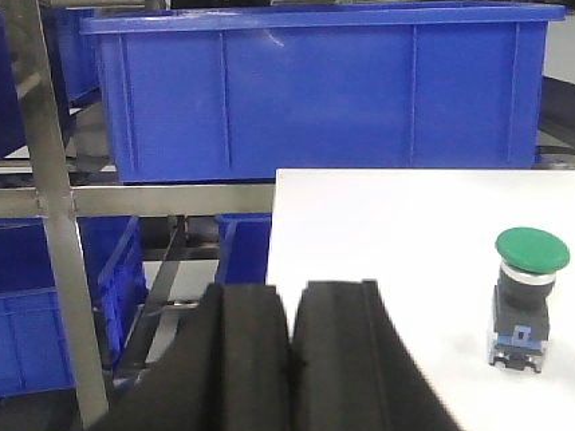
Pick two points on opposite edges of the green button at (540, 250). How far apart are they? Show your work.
Physical span ≈ 3.7 cm
Opposite edges: (497, 250), (568, 250)
Apparent span = 568 - 497 = 71 px
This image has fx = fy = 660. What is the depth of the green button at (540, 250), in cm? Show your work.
Distance from the camera = focal length * physical span / apparent span = 660 * 3.7 / 71 = 34.4 cm
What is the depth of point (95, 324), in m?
0.779
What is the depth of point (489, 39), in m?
0.642
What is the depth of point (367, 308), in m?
0.103
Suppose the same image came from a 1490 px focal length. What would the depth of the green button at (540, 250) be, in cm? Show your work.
Distance from the camera = focal length * physical span / apparent span = 1490 * 3.7 / 71 = 77.6 cm
